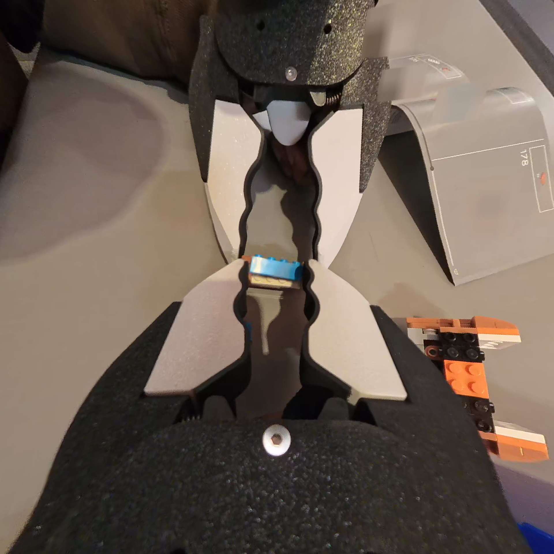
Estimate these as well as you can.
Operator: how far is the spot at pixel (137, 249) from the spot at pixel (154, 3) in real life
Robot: That's roughly 188 millimetres.
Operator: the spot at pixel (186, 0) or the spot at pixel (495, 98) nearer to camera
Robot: The spot at pixel (186, 0) is closer.
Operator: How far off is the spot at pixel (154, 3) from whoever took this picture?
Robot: The depth is 176 millimetres.
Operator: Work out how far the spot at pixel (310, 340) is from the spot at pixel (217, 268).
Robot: Roughly 114 millimetres in a straight line.
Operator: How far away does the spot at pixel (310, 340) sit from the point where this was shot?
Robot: About 78 millimetres from the camera.
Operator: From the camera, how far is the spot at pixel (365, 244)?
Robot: The camera is 189 millimetres from the spot at pixel (365, 244).
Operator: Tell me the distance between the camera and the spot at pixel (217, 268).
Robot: That's 173 millimetres.
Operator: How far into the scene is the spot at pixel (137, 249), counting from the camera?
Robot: The camera is 173 millimetres from the spot at pixel (137, 249).
